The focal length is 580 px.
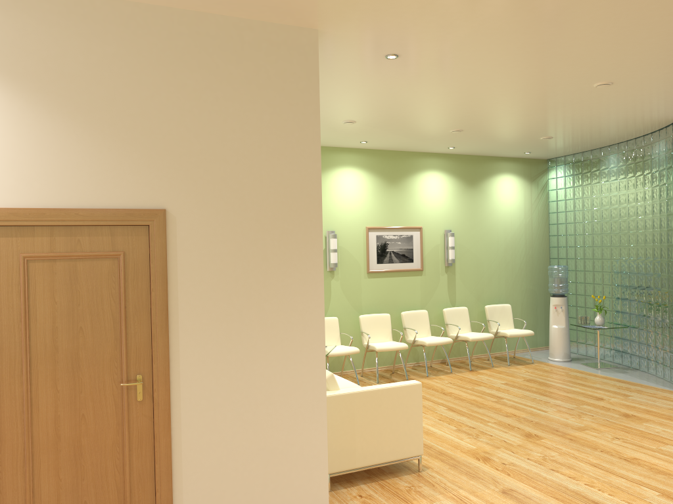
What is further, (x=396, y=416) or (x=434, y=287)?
(x=434, y=287)

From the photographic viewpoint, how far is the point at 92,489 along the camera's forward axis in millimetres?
3351

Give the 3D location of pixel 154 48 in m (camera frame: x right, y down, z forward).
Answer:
(-1.09, -1.22, 3.50)

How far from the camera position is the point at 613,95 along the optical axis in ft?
19.4

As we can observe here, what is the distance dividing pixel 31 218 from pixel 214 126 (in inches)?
46.4

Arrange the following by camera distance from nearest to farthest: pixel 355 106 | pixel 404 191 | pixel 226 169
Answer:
pixel 226 169 → pixel 355 106 → pixel 404 191

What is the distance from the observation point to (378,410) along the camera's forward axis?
4625 millimetres

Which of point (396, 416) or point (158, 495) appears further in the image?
point (396, 416)

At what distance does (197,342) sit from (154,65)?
1.70 metres

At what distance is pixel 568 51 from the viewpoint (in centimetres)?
453

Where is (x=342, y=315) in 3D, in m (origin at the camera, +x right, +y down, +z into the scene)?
(0.09, 0.94, 8.57)

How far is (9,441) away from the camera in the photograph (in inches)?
125

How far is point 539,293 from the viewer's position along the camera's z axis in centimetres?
1019

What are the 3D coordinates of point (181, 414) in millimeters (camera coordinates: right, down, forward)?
(-944, 993, 3556)

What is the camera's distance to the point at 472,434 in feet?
18.8

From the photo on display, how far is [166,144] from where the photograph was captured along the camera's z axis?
3525 mm

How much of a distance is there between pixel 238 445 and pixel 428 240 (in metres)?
6.06

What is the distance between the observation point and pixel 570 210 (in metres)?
9.82

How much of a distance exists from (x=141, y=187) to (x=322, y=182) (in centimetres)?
510

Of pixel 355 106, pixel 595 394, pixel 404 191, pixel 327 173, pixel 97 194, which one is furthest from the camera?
pixel 404 191

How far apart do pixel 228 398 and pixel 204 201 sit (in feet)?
4.10

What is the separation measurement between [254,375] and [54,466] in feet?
4.04

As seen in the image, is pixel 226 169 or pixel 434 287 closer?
pixel 226 169
